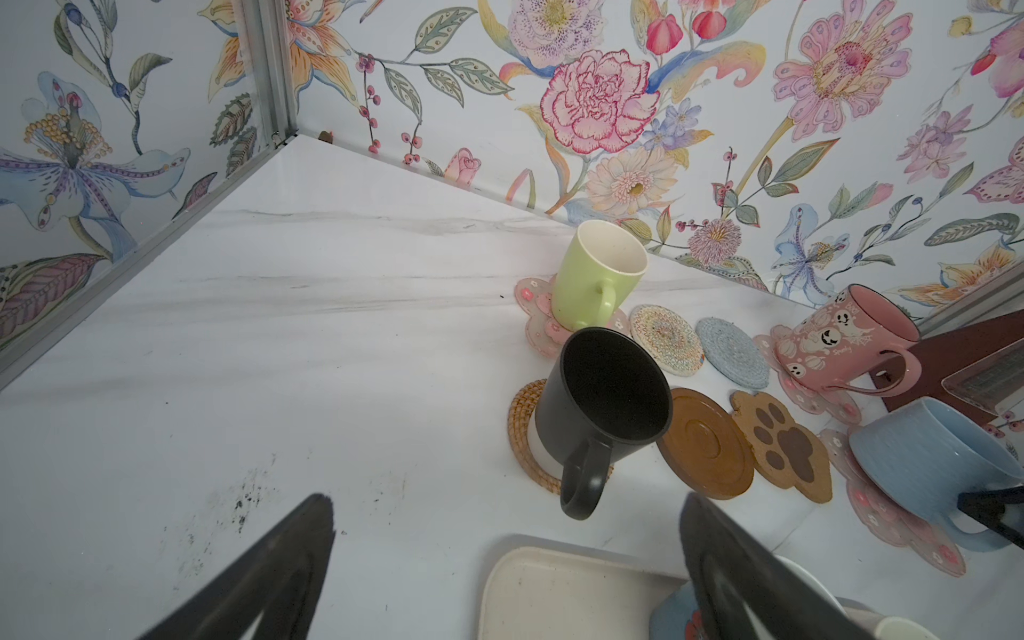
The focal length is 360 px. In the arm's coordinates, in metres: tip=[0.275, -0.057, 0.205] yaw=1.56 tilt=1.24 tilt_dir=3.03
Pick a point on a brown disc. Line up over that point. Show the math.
Brown disc: pixel (705, 449)
Where the gripper would land: (417, 614)
Error right in the picture ~ 0.273 m
Error up in the picture ~ 0.130 m
Picture right, in the arm's axes = (cos(yaw), sin(yaw)) = (cos(1.56), sin(1.56)) = (0.011, 1.000)
Picture up, in the arm's axes = (-sin(yaw), cos(yaw)) = (-1.000, 0.011)
Move = error right * picture right + error up * picture up = 0.273 * (0.011, 1.000) + 0.130 * (-1.000, 0.011) = (-0.127, 0.274) m
New position = tip + move = (0.275, -0.057) + (-0.127, 0.274) = (0.148, 0.217) m
Distance to move = sqrt((-0.127)**2 + 0.274**2) = 0.302 m
Already lined up (within 0.02 m)? 0.302 >= 0.02, so no
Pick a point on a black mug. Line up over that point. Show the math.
Black mug: pixel (624, 418)
Where the gripper would land: (417, 614)
Error right in the picture ~ 0.142 m
Error up in the picture ~ 0.116 m
Picture right, in the arm's axes = (cos(yaw), sin(yaw)) = (cos(1.56), sin(1.56)) = (0.011, 1.000)
Picture up, in the arm's axes = (-sin(yaw), cos(yaw)) = (-1.000, 0.011)
Move = error right * picture right + error up * picture up = 0.142 * (0.011, 1.000) + 0.116 * (-1.000, 0.011) = (-0.114, 0.143) m
New position = tip + move = (0.275, -0.057) + (-0.114, 0.143) = (0.161, 0.086) m
Distance to move = sqrt((-0.114)**2 + 0.143**2) = 0.183 m
Already lined up (within 0.02 m)? 0.183 >= 0.02, so no
